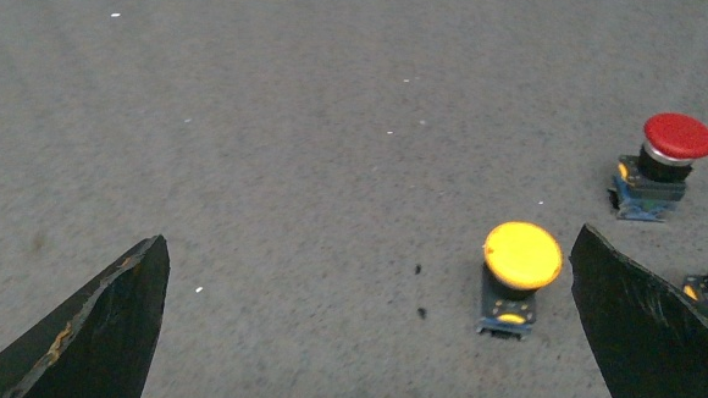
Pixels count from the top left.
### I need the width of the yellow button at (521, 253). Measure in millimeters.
38

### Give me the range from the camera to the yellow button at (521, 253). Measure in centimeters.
25.0

